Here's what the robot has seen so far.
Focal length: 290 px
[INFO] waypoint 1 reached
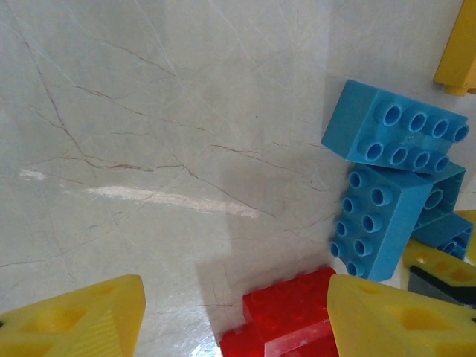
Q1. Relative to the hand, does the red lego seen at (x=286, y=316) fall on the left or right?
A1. right

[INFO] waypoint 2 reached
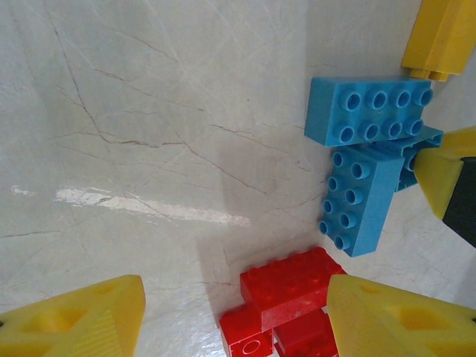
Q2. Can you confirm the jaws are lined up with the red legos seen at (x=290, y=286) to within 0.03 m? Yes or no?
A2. No

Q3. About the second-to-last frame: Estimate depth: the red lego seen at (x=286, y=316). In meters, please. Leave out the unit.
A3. 0.163

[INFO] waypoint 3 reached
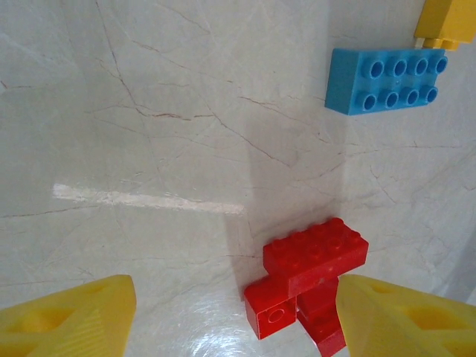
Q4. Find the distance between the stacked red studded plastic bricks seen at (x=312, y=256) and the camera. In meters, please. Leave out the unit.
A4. 0.182

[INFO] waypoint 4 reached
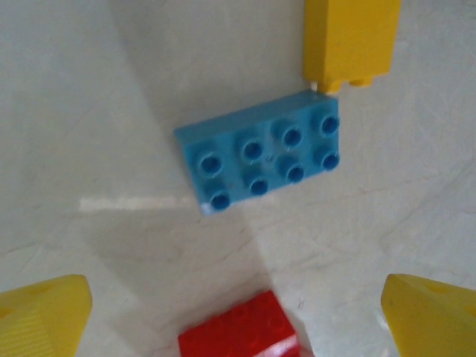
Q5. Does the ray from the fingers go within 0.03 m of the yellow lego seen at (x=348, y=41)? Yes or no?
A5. No

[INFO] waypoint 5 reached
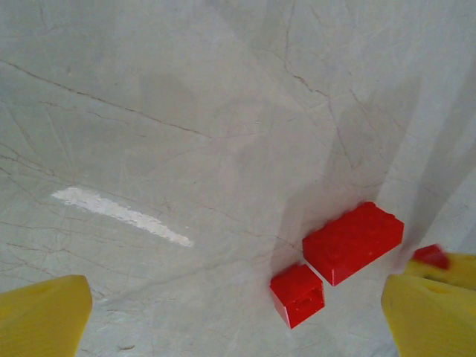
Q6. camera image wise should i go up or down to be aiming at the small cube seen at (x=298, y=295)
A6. down

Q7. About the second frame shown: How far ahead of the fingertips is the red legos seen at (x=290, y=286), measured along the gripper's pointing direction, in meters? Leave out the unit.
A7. 0.060

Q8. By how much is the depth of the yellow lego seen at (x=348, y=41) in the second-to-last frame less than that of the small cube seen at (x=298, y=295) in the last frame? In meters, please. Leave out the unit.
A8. 0.086

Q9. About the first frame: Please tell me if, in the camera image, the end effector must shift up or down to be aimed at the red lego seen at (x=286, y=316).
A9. down

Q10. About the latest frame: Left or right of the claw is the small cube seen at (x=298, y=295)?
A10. right

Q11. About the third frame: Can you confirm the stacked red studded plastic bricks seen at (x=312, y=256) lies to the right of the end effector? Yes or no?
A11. Yes

